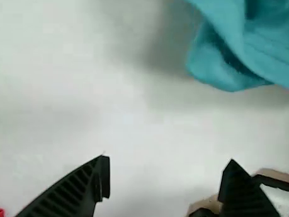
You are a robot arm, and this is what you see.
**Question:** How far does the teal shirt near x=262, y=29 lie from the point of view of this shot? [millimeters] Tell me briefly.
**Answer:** The teal shirt near x=262, y=29 is at a depth of 173 millimeters.

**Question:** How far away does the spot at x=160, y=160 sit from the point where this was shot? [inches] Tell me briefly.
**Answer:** The depth of the spot at x=160, y=160 is 8.5 inches.

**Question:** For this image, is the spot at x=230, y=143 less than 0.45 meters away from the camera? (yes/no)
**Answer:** yes

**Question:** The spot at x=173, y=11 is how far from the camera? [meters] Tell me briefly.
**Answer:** The spot at x=173, y=11 lies at roughly 0.173 meters from the camera.

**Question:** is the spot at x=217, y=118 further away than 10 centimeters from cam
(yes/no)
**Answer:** yes

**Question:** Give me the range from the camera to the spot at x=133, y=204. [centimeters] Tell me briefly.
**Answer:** The range from the camera to the spot at x=133, y=204 is 23.3 centimeters.

